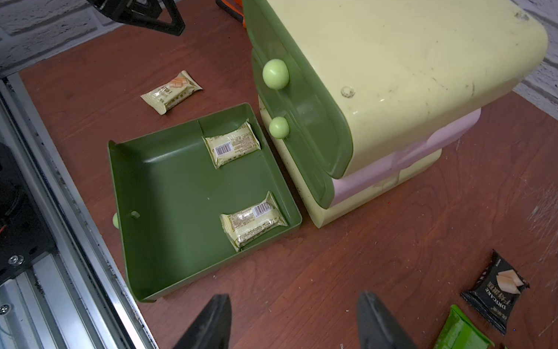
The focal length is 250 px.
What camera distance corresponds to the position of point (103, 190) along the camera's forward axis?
14.91 inches

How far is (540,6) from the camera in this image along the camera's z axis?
379 millimetres

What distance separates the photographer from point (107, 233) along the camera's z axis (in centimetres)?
35.4

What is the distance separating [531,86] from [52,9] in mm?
945

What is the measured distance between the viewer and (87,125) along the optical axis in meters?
0.422

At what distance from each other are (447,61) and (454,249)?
0.893ft

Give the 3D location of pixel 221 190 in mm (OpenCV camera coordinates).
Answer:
(-83, 21, 372)

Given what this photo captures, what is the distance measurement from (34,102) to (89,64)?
0.335 feet

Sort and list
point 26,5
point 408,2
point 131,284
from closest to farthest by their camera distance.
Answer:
point 408,2 → point 131,284 → point 26,5

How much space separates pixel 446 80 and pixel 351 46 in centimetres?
7.1

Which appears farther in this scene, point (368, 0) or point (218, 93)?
point (218, 93)

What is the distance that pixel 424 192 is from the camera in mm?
372

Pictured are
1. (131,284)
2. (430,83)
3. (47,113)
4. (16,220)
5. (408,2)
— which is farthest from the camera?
(47,113)

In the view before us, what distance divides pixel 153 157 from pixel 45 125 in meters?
0.191

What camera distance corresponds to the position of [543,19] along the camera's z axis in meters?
0.386

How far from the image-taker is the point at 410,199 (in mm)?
368

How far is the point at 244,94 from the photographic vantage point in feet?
1.474

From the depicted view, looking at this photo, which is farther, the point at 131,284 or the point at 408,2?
the point at 131,284

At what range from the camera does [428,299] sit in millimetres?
312

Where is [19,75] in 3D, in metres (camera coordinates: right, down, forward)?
(-0.452, -0.162, 0.468)

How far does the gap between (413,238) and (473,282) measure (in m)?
0.089

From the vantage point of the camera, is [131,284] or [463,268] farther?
[463,268]

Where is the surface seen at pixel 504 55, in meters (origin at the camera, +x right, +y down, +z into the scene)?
(0.172, -0.084, 0.174)
